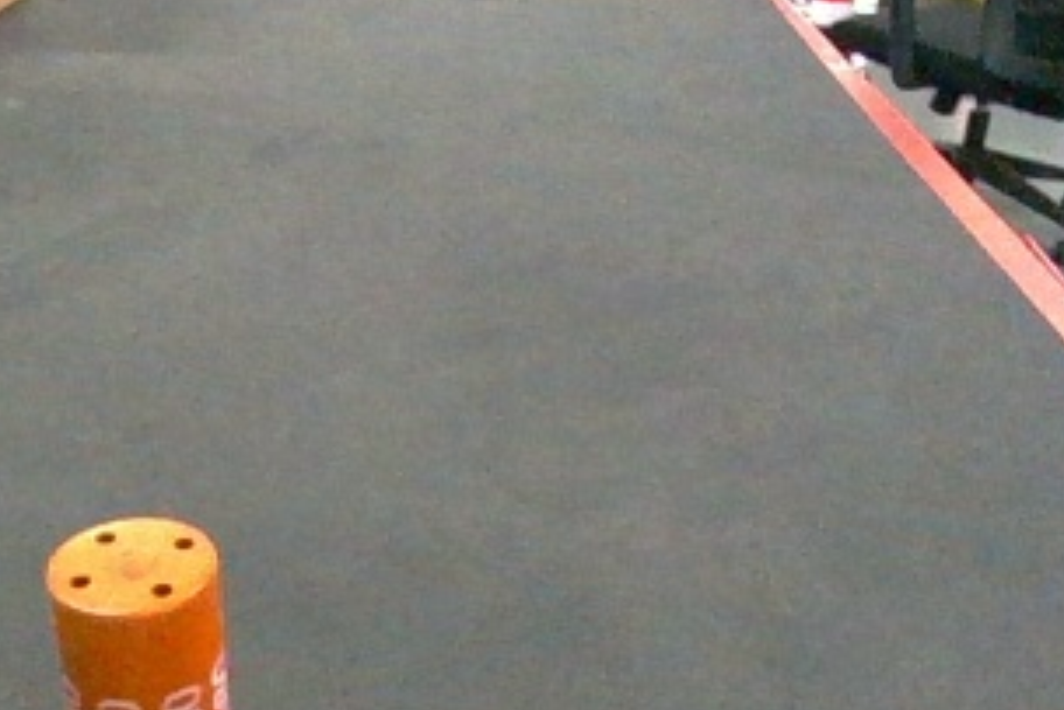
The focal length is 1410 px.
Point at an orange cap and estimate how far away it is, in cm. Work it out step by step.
Location: (138, 610)
Endpoints: (65, 682), (225, 670)
Size in pixels = sqrt((225 - 65)^2 + (682 - 670)^2) = 160 px
Real size ≈ 4.3 cm
Depth = focal length * real size / size in pixels = 1410 * 4.3 / 160 = 37.9 cm
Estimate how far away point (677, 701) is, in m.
0.459
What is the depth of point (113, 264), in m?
0.783
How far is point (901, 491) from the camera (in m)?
0.586
